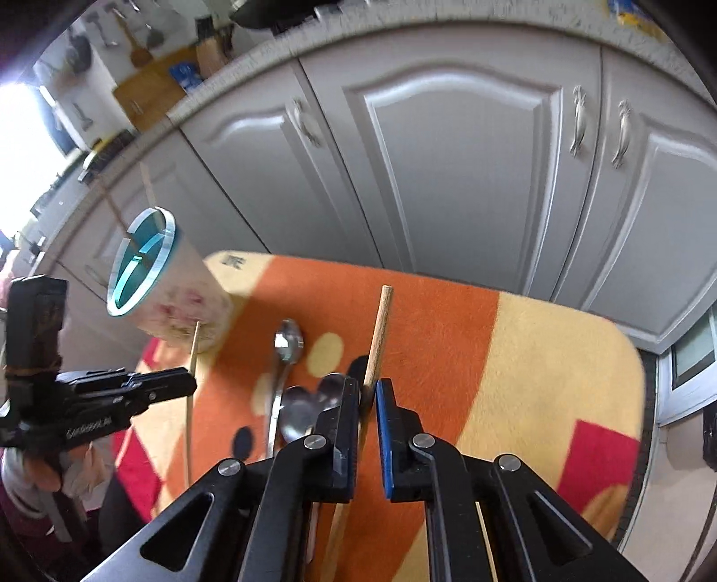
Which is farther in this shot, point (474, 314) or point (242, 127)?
point (242, 127)

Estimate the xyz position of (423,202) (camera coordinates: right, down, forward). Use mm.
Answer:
(120, -220, 487)

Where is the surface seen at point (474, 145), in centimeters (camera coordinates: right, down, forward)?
(17.3, -26.2, 33.4)

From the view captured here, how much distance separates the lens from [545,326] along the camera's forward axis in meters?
0.188

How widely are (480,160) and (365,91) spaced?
21.0 cm

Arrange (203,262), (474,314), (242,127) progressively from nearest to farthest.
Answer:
(474,314)
(203,262)
(242,127)

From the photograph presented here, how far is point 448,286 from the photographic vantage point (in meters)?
0.235

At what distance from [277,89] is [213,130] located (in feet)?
0.812

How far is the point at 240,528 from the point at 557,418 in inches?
7.89

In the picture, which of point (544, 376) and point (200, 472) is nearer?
point (544, 376)

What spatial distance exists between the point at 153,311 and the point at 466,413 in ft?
0.932

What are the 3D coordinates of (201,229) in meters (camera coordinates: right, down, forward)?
(-0.471, -0.259, 0.689)

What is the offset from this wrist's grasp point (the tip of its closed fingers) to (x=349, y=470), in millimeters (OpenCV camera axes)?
(-4, 8, -57)

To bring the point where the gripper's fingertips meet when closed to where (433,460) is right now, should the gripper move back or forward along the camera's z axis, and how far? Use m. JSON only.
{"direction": "back", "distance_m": 0.059}

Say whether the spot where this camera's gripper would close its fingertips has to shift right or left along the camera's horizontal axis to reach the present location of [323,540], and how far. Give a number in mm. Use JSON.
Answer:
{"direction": "left", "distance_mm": 29}

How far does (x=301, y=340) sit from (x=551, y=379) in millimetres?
213

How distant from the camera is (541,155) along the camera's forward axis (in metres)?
0.288

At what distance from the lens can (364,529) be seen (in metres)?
0.154

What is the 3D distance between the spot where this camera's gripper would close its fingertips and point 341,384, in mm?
73

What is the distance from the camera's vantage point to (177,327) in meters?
0.240

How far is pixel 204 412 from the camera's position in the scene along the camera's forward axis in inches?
9.64

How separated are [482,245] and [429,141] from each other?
243 mm

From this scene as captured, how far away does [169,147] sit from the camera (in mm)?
498

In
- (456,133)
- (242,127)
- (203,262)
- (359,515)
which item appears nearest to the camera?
(359,515)

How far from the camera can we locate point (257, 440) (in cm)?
21.4

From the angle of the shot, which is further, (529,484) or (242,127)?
(242,127)

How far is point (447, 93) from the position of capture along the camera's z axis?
0.903ft
